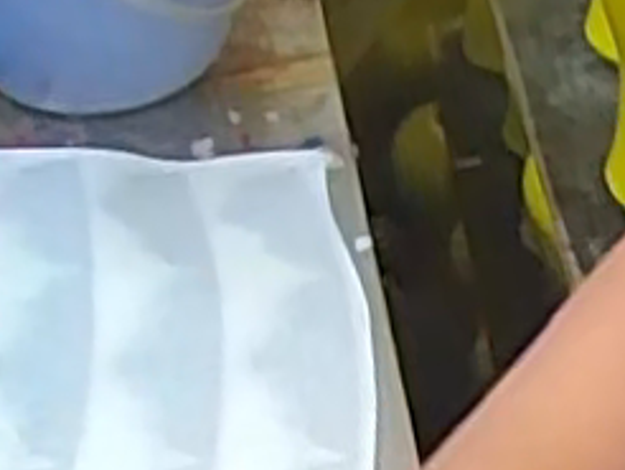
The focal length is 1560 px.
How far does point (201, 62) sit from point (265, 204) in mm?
82

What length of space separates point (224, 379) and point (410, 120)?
77.6 centimetres

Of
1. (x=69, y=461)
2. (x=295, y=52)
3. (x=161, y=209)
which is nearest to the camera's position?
(x=69, y=461)

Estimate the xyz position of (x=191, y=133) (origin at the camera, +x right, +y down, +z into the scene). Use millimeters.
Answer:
(-48, -40, 618)

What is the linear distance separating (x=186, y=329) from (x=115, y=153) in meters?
0.10

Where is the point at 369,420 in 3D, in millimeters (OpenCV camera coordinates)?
(17, 57, 489)

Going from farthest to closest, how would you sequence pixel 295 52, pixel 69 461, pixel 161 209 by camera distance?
pixel 295 52 > pixel 161 209 > pixel 69 461

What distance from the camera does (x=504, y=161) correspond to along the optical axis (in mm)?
1177

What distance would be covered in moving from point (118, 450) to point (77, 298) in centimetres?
7.5

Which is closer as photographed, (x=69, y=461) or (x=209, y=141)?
(x=69, y=461)

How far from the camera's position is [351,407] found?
49.4 centimetres

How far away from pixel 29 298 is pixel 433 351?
1.731 feet

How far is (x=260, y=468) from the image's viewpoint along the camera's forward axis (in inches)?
18.89

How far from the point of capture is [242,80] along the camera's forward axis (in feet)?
2.13

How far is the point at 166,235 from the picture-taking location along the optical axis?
1.865 ft

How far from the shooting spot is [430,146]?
1.26 meters

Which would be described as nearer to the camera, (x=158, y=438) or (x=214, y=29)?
(x=158, y=438)

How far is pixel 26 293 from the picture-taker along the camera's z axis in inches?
21.30

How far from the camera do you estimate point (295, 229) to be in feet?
1.88

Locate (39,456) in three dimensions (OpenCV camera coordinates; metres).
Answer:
(-0.086, 0.070, 0.489)

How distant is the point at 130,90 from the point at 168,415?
17.7cm

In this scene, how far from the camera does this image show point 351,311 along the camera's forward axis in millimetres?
530
